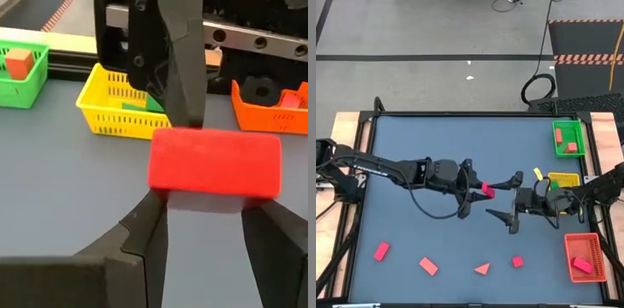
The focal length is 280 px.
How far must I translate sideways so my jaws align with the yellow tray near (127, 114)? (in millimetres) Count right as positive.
-77
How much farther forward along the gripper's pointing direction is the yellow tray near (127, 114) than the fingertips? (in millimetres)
255
